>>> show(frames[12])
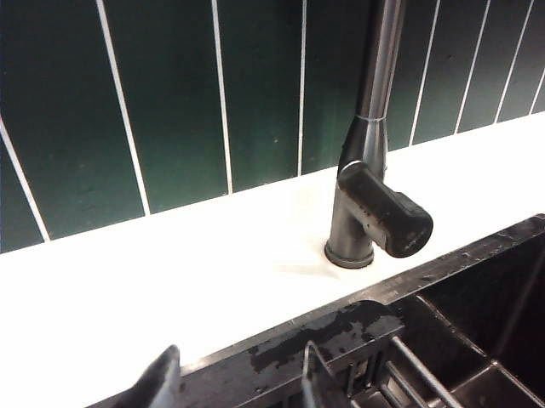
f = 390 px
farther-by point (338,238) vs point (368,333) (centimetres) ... 6
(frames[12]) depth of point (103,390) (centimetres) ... 26
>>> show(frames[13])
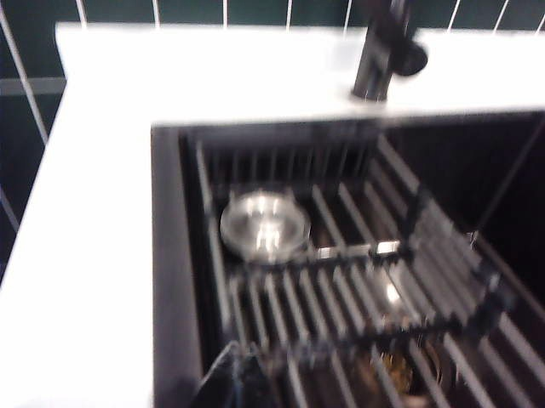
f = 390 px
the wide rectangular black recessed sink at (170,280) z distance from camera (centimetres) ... 24
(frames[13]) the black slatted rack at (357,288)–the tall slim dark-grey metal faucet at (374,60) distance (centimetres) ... 26
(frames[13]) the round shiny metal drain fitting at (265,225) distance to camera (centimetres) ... 36
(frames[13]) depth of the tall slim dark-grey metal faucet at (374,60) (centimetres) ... 44
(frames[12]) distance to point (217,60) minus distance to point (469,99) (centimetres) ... -17
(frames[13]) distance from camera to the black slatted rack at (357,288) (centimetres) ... 34
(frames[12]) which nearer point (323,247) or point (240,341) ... point (240,341)
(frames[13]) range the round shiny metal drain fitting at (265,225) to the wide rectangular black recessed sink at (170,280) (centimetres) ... 14
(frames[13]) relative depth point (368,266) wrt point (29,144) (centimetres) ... -13
